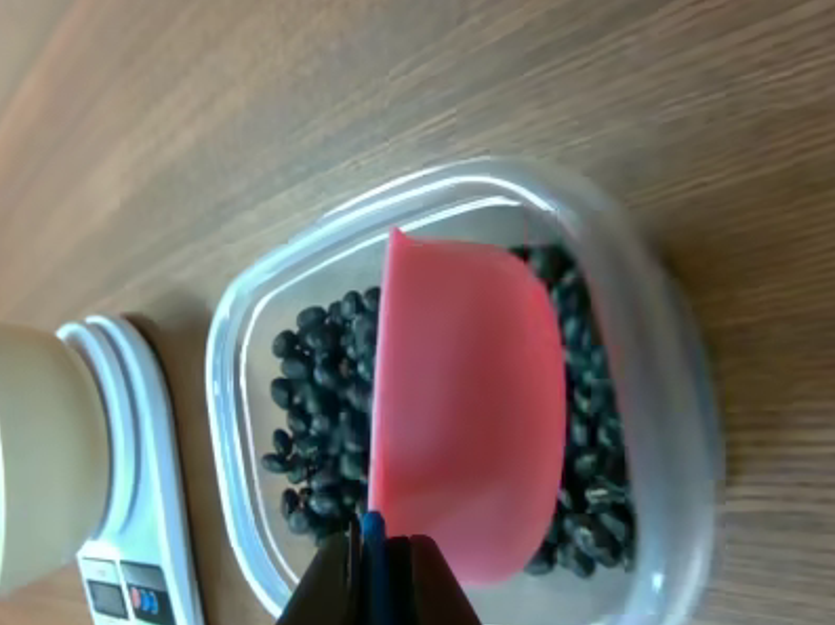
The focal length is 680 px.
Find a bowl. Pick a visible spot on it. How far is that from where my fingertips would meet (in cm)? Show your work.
Where the fingertips would meet: at (380, 569), depth ~ 9.5 cm
Bowl: at (17, 413), depth ~ 34.8 cm
Forward = object depth - fingertip depth = 34.8 - 9.5 = 25.3 cm
Right of the fingertips ~ -18.7 cm
Down from the fingertips ~ 1.4 cm
Straight-line distance = sqrt(forward**2 + right**2 + down**2) = sqrt(25.3**2 + (-18.7)**2 + 1.4**2) = 31.5 cm
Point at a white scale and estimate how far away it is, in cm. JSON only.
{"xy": [133, 560], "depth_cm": 42.2}
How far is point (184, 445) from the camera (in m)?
0.413
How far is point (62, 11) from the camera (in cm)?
53.5
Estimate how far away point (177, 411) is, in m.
0.416
